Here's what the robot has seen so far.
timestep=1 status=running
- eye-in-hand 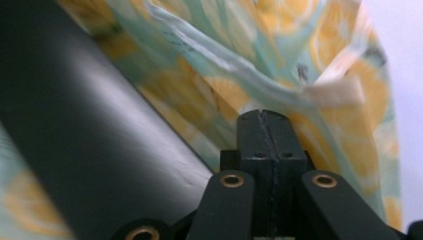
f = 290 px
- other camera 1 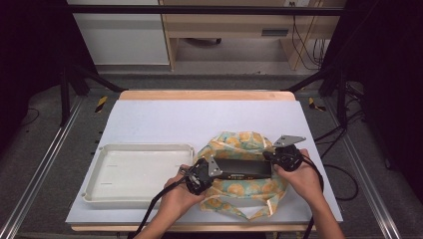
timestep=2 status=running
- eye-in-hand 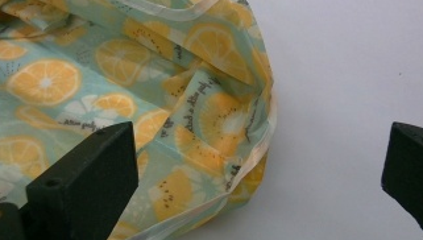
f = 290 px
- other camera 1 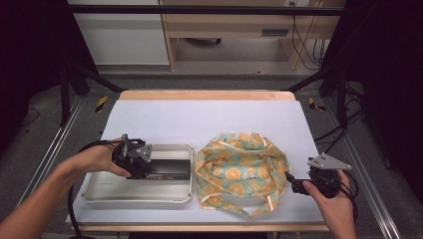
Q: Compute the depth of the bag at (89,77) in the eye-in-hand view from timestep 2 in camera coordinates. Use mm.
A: 239 mm.
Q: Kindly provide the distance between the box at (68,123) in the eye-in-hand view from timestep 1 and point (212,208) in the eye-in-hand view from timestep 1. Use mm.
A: 80 mm.
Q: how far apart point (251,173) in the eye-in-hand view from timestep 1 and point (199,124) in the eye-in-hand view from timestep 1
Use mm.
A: 63 mm.
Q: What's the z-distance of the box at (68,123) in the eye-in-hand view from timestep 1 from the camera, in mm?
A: 116 mm.
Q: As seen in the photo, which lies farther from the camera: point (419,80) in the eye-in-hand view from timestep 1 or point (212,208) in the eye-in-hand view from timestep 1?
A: Point (419,80) in the eye-in-hand view from timestep 1.
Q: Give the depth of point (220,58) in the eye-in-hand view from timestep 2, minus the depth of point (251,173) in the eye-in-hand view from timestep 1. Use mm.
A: 102 mm.
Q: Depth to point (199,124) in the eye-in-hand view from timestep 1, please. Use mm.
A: 137 mm.
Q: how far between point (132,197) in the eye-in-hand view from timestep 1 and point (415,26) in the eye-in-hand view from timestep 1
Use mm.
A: 231 mm.
